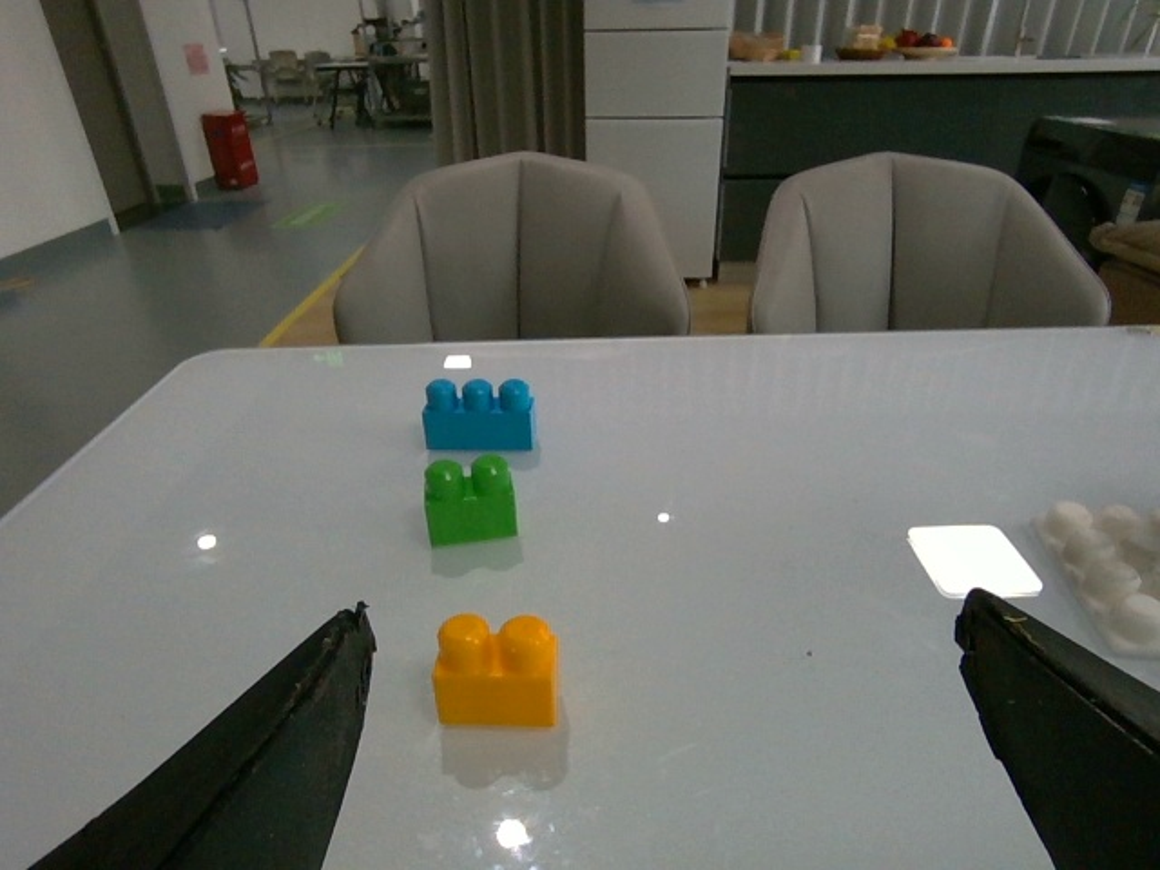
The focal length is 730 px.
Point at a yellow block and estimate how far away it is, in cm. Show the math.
Position in the image: (499, 673)
Edge pixels: (434, 669), (557, 672)
Size in pixels = sqrt((557 - 434)^2 + (672 - 669)^2) = 123 px
True size ≈ 6.3 cm
Depth = focal length * true size / size in pixels = 730 * 6.3 / 123 = 37.4 cm
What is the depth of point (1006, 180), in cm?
103.3
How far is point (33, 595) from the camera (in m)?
0.499
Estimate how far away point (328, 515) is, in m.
0.570
